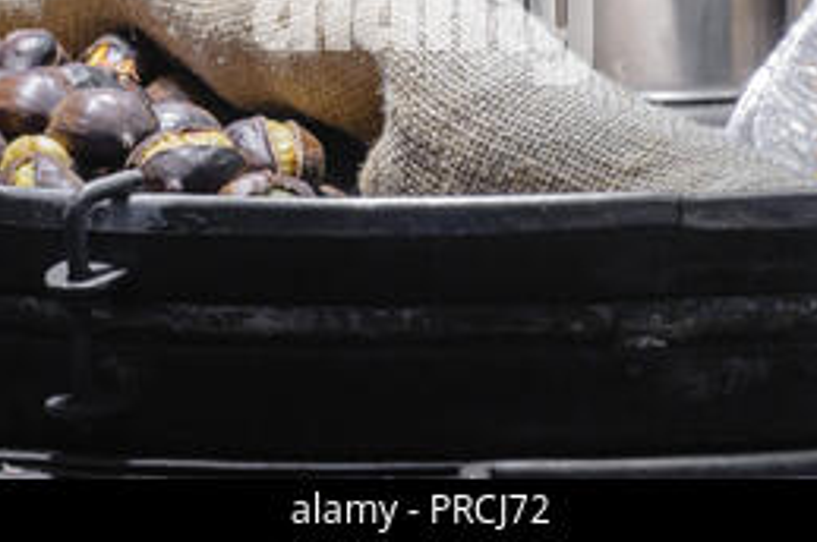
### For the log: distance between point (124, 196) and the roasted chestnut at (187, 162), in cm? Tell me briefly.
Going straight from point (124, 196) to the roasted chestnut at (187, 162) covers 11 cm.

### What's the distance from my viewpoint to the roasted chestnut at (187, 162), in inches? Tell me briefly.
The roasted chestnut at (187, 162) sits 46 in from the camera.

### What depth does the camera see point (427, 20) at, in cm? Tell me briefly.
Seen from the camera, point (427, 20) lies at a depth of 123 cm.

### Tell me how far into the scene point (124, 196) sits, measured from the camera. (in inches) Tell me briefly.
Measured from the camera, point (124, 196) is 42 in away.

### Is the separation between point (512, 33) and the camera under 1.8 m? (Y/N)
Y

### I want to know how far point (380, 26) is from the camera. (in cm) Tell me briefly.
Along the camera's viewing axis, point (380, 26) is 123 cm out.

